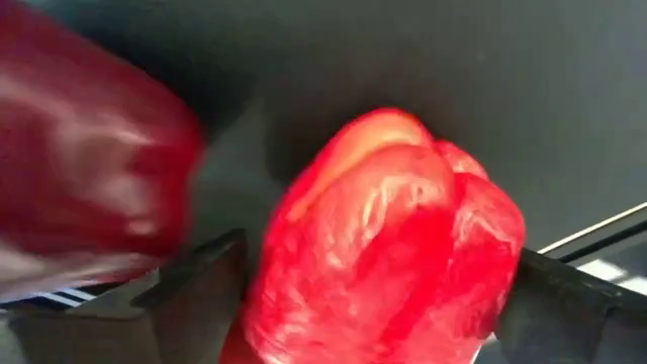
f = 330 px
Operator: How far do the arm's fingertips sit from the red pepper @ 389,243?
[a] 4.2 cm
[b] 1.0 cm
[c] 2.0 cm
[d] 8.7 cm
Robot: a
